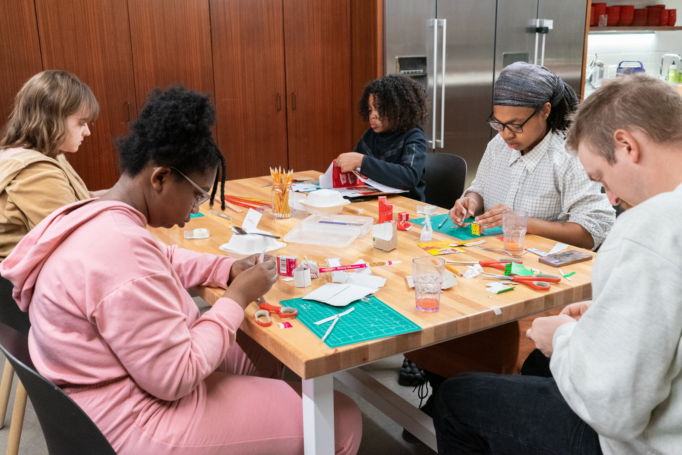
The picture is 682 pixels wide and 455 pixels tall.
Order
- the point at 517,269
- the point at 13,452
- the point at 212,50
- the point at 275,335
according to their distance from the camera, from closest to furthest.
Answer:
1. the point at 275,335
2. the point at 517,269
3. the point at 13,452
4. the point at 212,50

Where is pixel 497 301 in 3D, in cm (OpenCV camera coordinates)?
(37, 18, 134)

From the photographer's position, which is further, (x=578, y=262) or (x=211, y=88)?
(x=211, y=88)

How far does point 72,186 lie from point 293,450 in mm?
1412

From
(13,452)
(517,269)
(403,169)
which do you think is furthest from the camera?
(403,169)

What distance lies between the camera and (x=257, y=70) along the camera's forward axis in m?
4.13

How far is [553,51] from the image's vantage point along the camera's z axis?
4.96m

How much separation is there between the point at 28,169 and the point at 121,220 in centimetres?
108

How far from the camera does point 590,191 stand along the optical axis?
1932mm

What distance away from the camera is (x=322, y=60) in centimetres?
439

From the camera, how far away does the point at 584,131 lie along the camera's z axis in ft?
3.59

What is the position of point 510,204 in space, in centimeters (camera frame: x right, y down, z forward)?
(65, -9, 215)

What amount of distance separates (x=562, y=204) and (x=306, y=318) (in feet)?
3.93

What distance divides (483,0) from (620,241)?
163 inches

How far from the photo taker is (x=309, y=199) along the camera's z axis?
223 cm

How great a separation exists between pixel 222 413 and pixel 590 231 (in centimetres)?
136

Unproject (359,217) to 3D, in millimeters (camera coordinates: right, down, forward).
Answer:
(68, -36, 2057)

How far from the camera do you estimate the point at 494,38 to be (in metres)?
4.60

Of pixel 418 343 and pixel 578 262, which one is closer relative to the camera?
pixel 418 343

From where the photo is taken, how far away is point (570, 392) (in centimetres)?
89

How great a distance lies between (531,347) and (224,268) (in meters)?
0.93

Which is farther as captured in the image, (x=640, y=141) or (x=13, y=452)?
(x=13, y=452)

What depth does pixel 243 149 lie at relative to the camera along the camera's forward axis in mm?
4234
